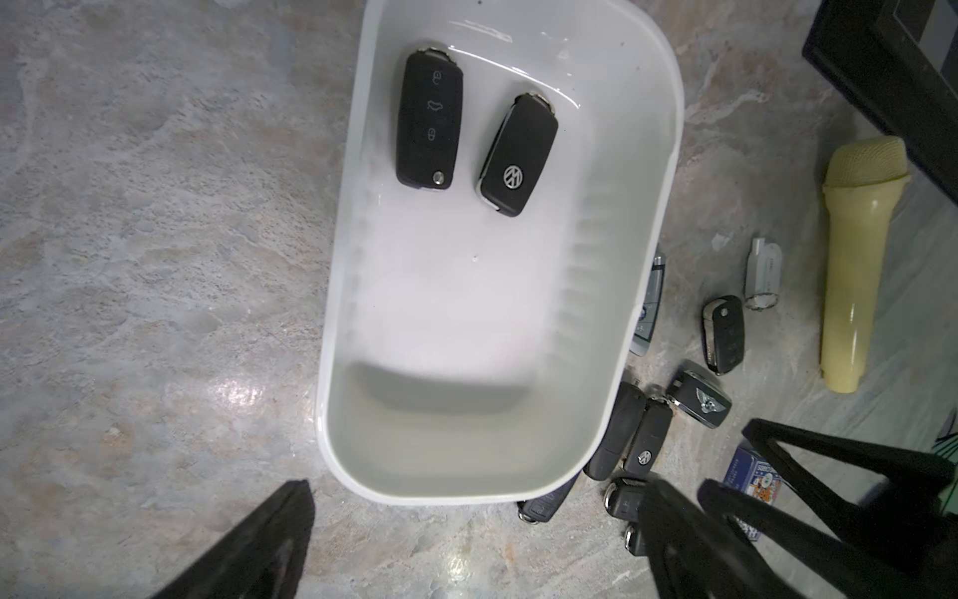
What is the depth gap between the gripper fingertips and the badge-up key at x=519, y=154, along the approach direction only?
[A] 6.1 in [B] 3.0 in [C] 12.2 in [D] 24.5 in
A

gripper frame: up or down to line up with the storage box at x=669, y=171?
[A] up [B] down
A

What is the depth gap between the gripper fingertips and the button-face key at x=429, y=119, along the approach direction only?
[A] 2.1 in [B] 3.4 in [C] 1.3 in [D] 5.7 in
D

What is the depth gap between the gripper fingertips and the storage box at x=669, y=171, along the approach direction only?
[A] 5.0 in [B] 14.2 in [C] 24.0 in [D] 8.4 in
A

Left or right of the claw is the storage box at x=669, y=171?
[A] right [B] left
A

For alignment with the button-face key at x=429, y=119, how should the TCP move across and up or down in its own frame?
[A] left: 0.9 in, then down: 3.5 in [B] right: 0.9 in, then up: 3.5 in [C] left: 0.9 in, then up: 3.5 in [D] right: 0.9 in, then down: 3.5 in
C

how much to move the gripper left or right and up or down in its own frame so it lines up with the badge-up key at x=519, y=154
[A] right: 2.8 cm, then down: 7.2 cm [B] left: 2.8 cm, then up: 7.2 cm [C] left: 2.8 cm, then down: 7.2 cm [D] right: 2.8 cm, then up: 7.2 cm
D

